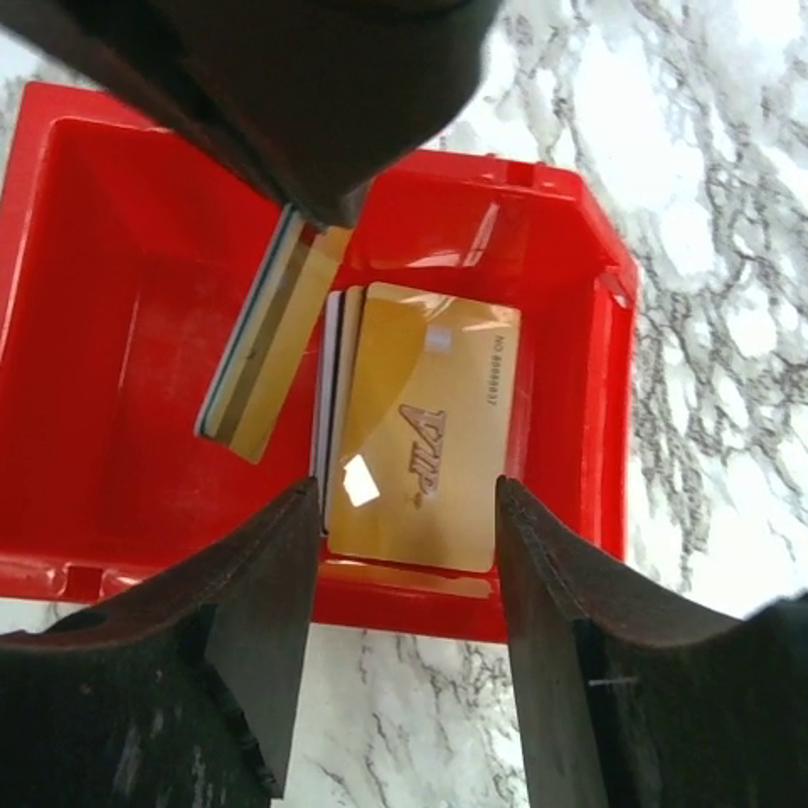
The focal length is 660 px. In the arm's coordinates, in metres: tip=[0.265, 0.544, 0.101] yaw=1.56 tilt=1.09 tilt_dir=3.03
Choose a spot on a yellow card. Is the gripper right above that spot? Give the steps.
Yellow card: pixel (423, 445)
Spot straight below the gripper: (378, 512)
Gap right in the image ≈ 0.015 m
Gap up in the image ≈ 0.022 m
Image right, in the arm's axes = (cos(yaw), sin(yaw)) = (cos(1.56), sin(1.56)) = (0.011, 1.000)
Image up, in the arm's axes = (-sin(yaw), cos(yaw)) = (-1.000, 0.011)
Move = gap right · image right + gap up · image up = 0.015 · (0.011, 1.000) + 0.022 · (-1.000, 0.011) = (-0.022, 0.015) m
Target = tip + move = (0.265, 0.544) + (-0.022, 0.015) = (0.243, 0.559) m
Length of the move = √((-0.022)² + 0.015²) = 0.027 m
Lined up (within 0.02 m)? 0.027 ≥ 0.02, so no
